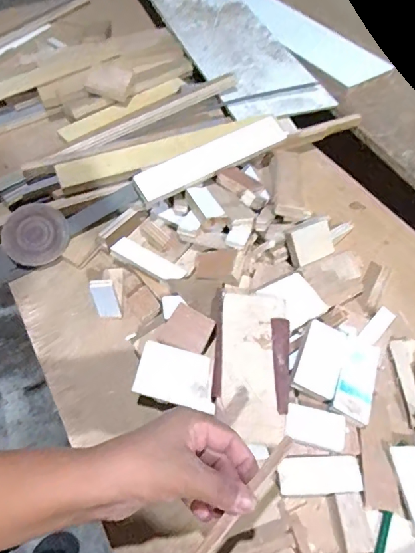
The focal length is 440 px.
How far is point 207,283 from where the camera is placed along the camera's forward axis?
0.531 metres

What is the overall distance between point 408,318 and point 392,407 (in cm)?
11.8

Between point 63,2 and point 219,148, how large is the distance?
64.9 centimetres

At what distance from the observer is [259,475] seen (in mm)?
340

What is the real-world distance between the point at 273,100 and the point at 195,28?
0.839 ft

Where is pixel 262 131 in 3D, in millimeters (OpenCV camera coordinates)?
(82, -216, 642)

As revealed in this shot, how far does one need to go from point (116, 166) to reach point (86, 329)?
0.246 metres

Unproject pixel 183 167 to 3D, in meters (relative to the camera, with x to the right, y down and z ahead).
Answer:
(-0.034, -0.153, 0.600)

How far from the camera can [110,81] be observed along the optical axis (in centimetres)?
73.3

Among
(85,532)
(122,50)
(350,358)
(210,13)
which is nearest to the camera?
(350,358)

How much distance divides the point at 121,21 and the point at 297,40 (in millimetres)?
387

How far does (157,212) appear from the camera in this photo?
619 mm

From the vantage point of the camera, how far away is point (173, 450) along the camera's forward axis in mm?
325

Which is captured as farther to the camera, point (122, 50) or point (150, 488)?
point (122, 50)

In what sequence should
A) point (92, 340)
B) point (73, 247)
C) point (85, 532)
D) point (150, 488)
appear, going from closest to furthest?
point (150, 488) → point (92, 340) → point (73, 247) → point (85, 532)

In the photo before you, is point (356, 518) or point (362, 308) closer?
point (356, 518)

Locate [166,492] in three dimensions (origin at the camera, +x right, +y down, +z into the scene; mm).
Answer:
(-29, 151, 314)

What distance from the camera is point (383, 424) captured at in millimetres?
466

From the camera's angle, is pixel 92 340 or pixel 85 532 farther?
pixel 85 532

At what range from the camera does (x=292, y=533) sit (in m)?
0.414

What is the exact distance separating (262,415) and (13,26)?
913 mm

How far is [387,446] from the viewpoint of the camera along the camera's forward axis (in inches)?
17.63

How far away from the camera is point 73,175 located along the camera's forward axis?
608 millimetres
